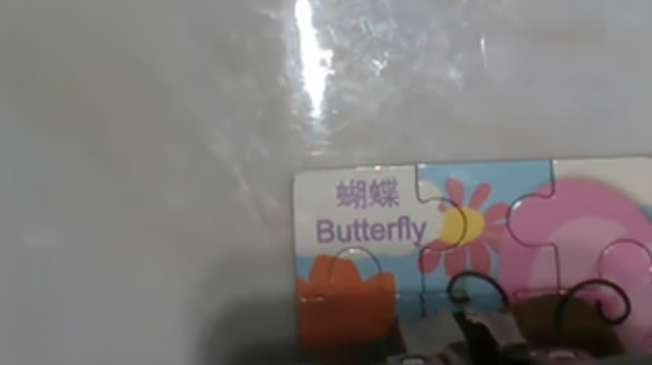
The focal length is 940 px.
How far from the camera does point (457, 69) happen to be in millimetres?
221

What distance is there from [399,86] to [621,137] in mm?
53

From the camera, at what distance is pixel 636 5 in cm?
22.2

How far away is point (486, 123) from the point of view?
0.221m

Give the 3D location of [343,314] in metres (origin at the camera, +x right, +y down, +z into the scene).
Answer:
(0.004, 0.030, 0.219)

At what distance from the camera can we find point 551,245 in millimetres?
220

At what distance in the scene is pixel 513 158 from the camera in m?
0.221

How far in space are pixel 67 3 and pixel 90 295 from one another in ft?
0.227

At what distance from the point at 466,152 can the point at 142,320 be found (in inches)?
3.35

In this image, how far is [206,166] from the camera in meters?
0.220

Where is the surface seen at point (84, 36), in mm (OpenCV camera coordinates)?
(-57, -35, 219)

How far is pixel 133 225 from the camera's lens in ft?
0.720

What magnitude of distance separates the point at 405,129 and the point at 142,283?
71mm

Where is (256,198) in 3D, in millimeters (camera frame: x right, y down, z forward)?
(-16, 4, 220)

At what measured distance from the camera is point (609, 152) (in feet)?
0.728

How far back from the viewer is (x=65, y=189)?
0.719ft

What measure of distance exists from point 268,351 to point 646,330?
0.087 m
